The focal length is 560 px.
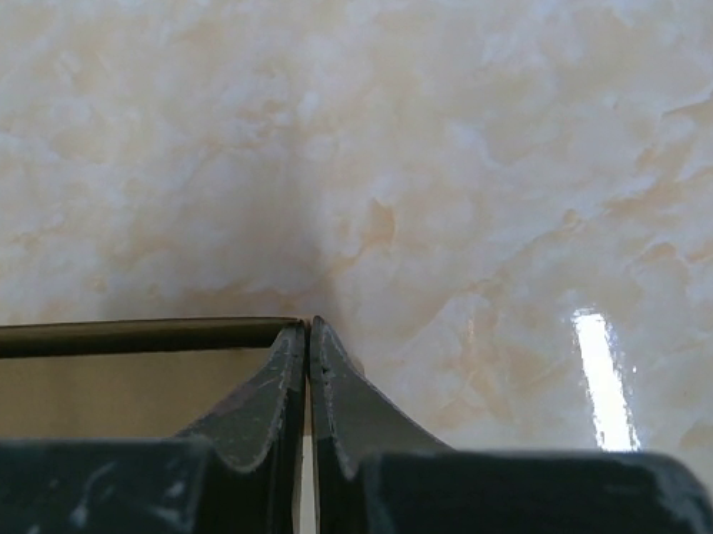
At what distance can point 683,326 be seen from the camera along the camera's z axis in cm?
22.2

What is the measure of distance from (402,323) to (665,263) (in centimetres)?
10.6

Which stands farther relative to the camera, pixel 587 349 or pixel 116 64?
pixel 116 64

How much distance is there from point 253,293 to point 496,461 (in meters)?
0.219

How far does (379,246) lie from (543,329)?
0.245 feet

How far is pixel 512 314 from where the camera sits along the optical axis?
23.1cm

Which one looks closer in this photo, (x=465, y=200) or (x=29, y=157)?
(x=465, y=200)

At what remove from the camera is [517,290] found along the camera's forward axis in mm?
232

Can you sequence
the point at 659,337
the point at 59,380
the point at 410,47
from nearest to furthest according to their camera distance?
1. the point at 59,380
2. the point at 659,337
3. the point at 410,47

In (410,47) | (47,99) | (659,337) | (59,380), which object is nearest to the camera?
(59,380)

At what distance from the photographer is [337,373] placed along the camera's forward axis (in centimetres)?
10.6

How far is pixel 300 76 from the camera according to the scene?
25.7 centimetres

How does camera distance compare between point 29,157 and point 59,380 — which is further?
point 29,157

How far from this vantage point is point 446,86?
0.810ft

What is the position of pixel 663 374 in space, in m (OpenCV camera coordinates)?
(0.118, 0.041, 0.221)

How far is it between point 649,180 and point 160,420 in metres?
0.204

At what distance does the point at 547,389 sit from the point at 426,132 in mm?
118

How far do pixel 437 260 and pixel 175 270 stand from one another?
4.66 inches

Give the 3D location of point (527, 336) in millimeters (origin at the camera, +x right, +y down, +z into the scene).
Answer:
(69, 28, 229)

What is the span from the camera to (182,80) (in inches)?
10.42

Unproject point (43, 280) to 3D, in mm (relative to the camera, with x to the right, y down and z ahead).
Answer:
(-151, 7, 261)

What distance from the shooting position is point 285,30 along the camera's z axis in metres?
0.261

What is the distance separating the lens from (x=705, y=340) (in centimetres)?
22.1
